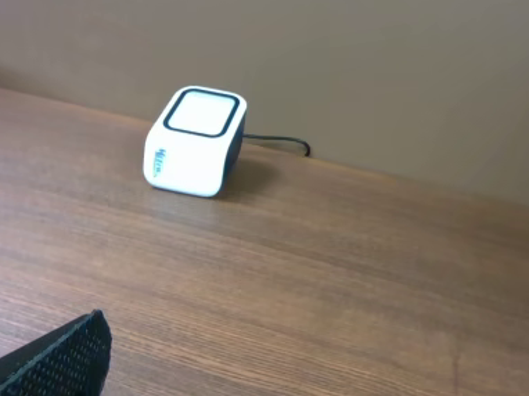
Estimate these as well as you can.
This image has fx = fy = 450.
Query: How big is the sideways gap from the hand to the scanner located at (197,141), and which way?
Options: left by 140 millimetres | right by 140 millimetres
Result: left by 140 millimetres
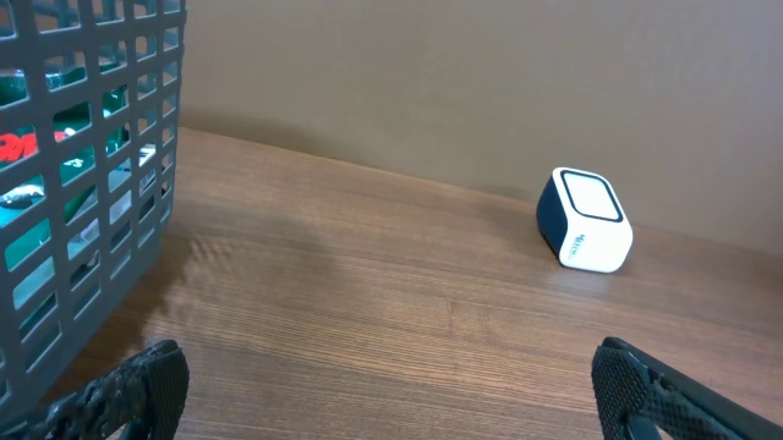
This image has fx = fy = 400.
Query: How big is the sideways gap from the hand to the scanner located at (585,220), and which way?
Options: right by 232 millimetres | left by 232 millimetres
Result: right by 232 millimetres
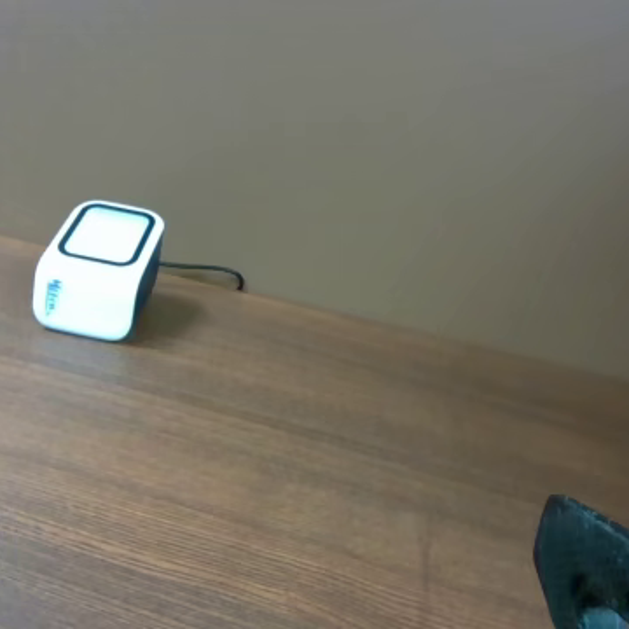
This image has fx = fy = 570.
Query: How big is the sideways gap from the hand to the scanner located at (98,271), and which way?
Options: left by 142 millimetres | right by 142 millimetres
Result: left by 142 millimetres
